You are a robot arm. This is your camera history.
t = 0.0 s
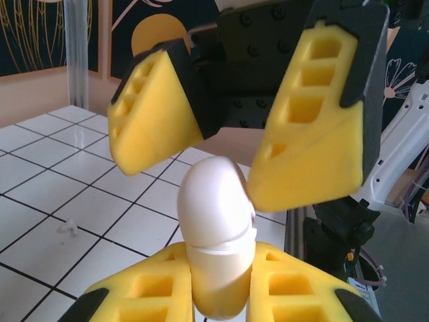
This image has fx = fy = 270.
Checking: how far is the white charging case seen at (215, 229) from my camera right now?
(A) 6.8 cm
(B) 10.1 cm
A
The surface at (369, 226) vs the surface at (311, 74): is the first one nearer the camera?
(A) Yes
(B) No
B
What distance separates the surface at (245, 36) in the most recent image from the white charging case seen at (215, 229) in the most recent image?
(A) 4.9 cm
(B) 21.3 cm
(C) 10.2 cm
C
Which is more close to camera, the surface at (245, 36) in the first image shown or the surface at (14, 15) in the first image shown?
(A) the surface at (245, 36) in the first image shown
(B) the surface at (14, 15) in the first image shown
A
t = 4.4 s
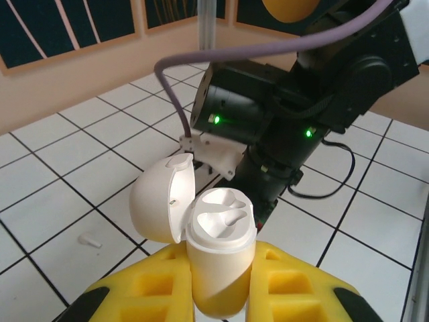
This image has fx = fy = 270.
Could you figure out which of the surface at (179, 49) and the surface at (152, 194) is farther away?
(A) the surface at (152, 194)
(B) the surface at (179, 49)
B
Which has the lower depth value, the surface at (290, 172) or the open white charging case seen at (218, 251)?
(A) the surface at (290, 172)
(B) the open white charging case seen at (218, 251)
B
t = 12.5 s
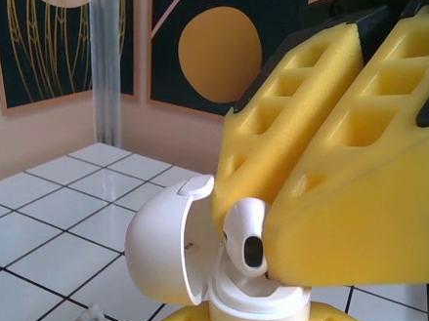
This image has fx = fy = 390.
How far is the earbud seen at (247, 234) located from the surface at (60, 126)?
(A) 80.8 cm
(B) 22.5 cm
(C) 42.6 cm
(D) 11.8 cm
A
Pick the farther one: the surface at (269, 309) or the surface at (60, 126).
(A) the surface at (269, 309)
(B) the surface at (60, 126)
B
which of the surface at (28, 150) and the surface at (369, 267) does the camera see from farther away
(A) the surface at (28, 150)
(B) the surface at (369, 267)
A
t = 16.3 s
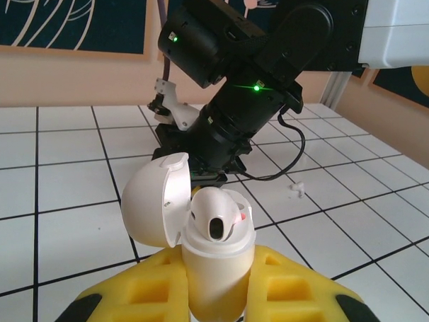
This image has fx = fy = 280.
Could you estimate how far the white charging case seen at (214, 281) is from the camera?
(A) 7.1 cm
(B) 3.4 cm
A
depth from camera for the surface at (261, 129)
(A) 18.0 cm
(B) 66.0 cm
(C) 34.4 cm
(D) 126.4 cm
B
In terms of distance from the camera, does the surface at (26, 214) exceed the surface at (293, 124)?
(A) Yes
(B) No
B
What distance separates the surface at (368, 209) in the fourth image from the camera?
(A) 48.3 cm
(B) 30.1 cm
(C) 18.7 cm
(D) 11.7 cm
A
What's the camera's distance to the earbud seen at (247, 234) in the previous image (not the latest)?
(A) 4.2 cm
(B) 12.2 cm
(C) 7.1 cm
C
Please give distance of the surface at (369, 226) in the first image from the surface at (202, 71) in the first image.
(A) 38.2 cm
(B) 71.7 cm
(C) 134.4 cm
A
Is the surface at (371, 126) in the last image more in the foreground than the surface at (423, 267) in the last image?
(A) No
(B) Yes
A
